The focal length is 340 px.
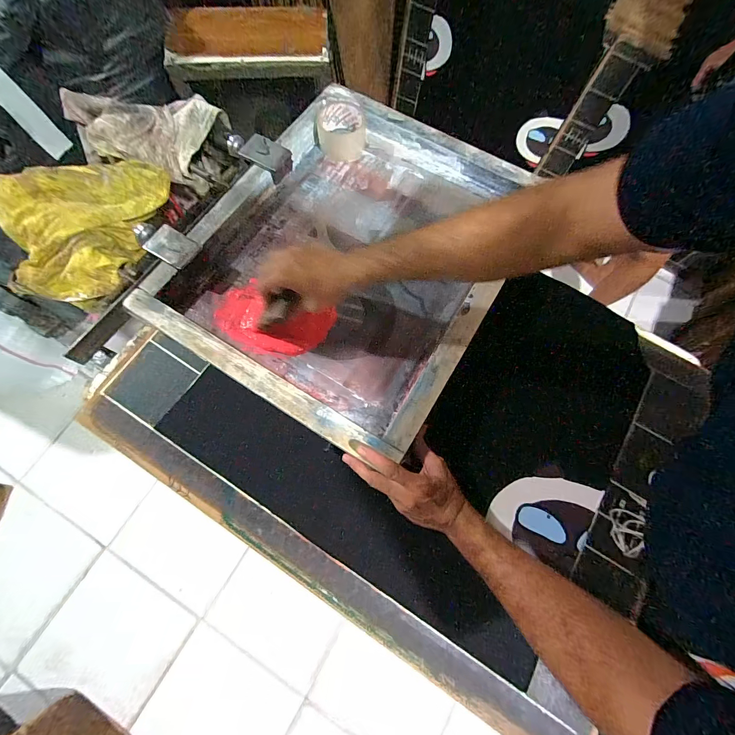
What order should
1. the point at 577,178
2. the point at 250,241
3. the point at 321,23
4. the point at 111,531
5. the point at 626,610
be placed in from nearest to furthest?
the point at 577,178, the point at 626,610, the point at 250,241, the point at 321,23, the point at 111,531

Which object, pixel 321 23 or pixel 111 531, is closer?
pixel 321 23

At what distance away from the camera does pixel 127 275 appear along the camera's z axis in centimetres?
51.8

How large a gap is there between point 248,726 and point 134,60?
1954 mm

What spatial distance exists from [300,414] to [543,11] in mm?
1778

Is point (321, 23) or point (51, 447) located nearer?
point (321, 23)

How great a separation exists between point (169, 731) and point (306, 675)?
0.423 metres

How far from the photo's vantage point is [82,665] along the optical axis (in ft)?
3.357

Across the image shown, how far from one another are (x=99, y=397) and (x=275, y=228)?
37.9cm

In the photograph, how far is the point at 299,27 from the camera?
1.036 metres

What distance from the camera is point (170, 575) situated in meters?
1.136

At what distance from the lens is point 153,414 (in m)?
0.496

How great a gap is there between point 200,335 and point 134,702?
1287mm

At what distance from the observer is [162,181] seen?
58.4 cm

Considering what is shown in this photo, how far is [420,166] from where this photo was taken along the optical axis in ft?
2.087

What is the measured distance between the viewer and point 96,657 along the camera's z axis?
40.81 inches

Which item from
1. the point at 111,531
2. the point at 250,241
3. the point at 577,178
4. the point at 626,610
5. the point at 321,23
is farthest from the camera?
the point at 111,531

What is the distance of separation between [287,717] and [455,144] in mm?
1632

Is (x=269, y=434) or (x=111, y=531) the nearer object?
(x=269, y=434)

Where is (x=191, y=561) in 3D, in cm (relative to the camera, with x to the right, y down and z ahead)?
(-60.8, 67.3, 116.7)

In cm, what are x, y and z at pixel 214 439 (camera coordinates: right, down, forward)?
(-22.7, 10.6, 49.9)

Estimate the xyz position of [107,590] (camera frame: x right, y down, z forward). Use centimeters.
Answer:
(-83.5, 71.9, 108.4)

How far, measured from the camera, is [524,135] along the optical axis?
1.386m
